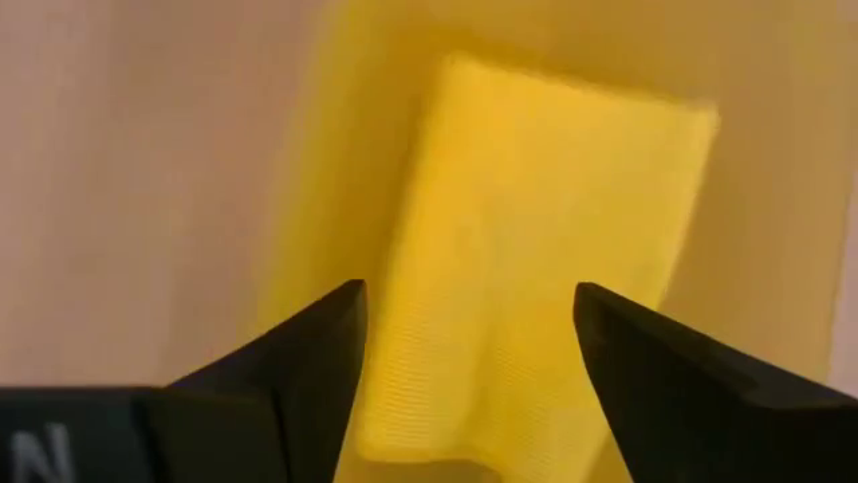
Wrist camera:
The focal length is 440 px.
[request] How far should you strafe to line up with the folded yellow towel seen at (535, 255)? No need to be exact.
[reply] Approximately 36 millimeters to the right.
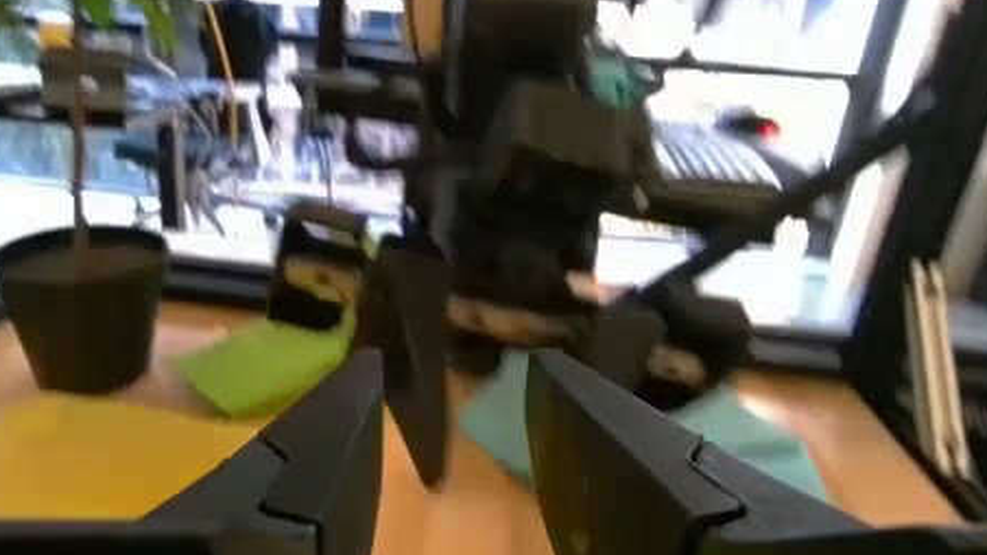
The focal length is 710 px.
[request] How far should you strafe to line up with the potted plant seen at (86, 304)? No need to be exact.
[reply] Approximately 212 millimeters to the left.
